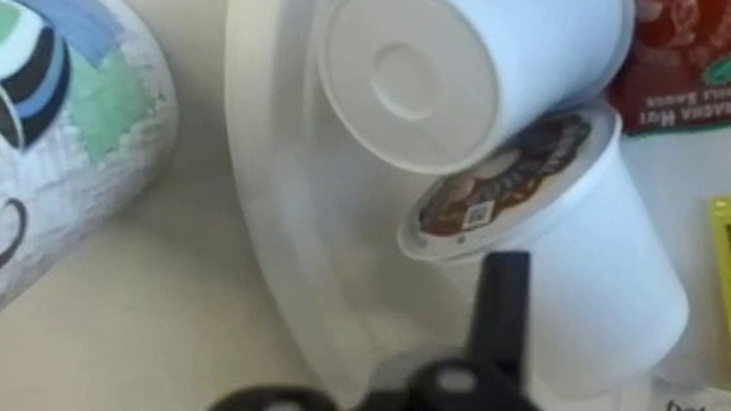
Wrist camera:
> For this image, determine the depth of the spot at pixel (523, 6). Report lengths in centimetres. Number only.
18.1
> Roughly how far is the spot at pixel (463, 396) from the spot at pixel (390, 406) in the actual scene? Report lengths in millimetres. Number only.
12
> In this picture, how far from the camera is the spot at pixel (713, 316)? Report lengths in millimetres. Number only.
228
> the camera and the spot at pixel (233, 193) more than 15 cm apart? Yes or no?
Yes
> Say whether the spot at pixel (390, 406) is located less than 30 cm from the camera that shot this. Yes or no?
Yes
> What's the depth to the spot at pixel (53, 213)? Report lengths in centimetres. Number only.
22.4
